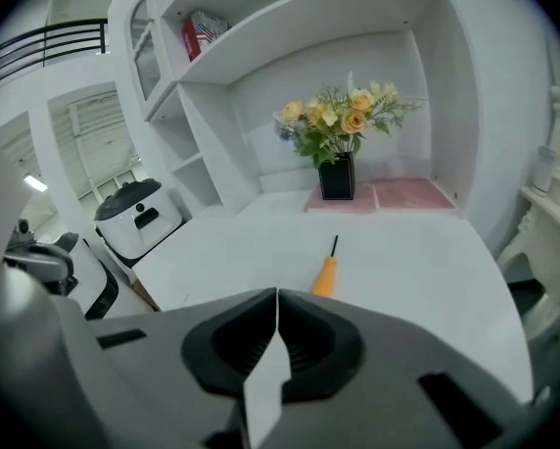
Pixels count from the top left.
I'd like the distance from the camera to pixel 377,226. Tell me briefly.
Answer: From the lens, pixel 377,226 is about 292 mm away.
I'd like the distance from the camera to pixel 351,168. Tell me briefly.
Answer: From the lens, pixel 351,168 is about 351 mm away.
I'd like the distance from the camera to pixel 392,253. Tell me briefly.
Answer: From the lens, pixel 392,253 is about 227 mm away.
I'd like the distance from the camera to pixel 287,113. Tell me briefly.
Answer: From the lens, pixel 287,113 is about 238 mm away.
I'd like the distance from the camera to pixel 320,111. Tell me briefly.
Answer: From the lens, pixel 320,111 is about 202 mm away.
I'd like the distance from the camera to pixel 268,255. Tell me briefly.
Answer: From the lens, pixel 268,255 is about 323 mm away.
